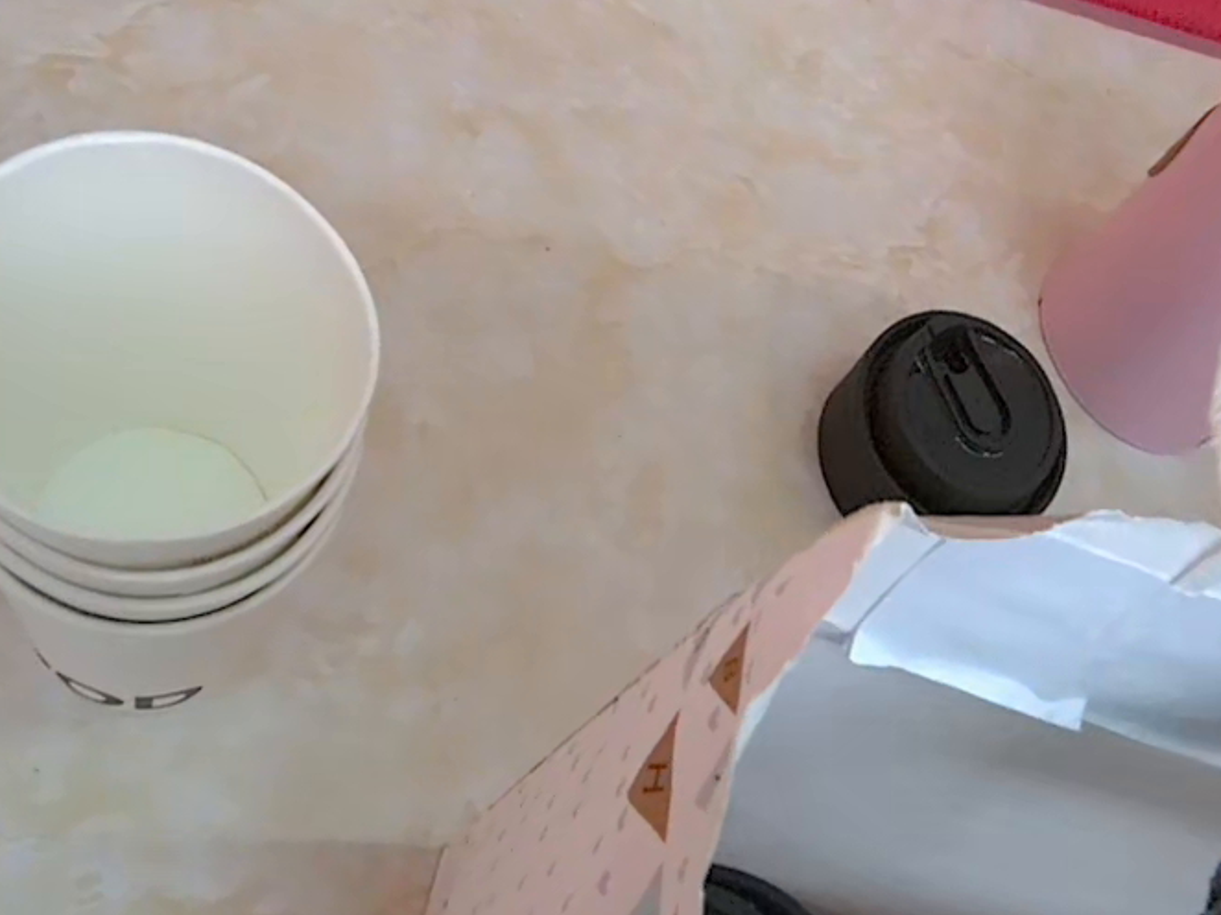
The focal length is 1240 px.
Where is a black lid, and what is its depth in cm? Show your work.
Position in the image: (941, 430)
Edge pixels: (825, 413), (1061, 413)
Apparent size = 1061 - 825 = 236 px
Actual size ≈ 8.8 cm
Depth = focal length · actual size / apparent size = 1240 · 8.8 / 236 = 46.2 cm
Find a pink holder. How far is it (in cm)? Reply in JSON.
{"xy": [1138, 292], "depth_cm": 50.8}
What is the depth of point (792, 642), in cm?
16.8
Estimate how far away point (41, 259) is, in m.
0.266
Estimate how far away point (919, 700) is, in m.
0.209
